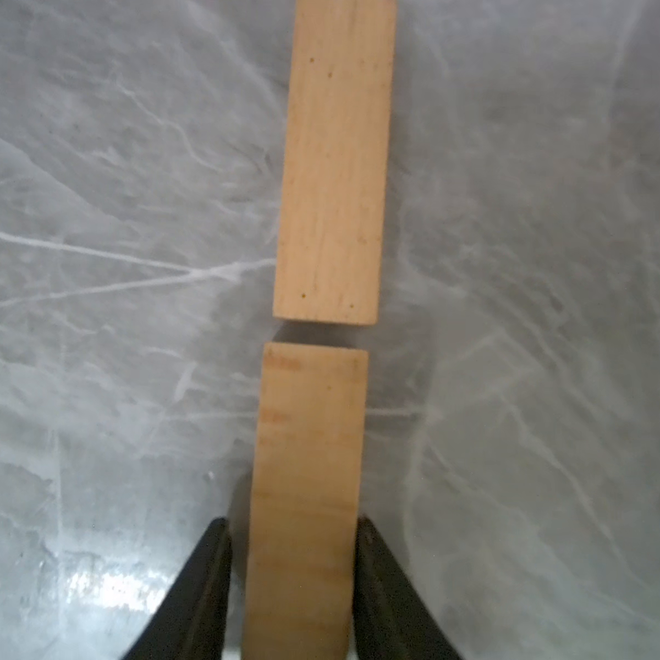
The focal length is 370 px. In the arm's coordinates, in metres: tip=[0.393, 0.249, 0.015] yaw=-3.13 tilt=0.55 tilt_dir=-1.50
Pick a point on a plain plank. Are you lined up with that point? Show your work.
Plain plank: at (304, 457)
Spot straight below the gripper: (289, 539)
Error right in the image ≈ 0.003 m
Error up in the image ≈ 0.022 m
Image right, in the arm's axes = (cos(yaw), sin(yaw)) = (cos(-3.13), sin(-3.13)) = (-1.000, -0.012)
Image up, in the arm's axes = (-sin(yaw), cos(yaw)) = (0.012, -1.000)
Move = error right · image right + error up · image up = 0.003 · (-1.000, -0.012) + 0.022 · (0.012, -1.000) = (-0.003, -0.022) m
New position = tip + move = (0.393, 0.249) + (-0.003, -0.022) = (0.390, 0.227) m
Length of the move = √((-0.003)² + (-0.022)²) = 0.022 m
Lined up (within 0.02 m)? 0.022 ≥ 0.02, so no
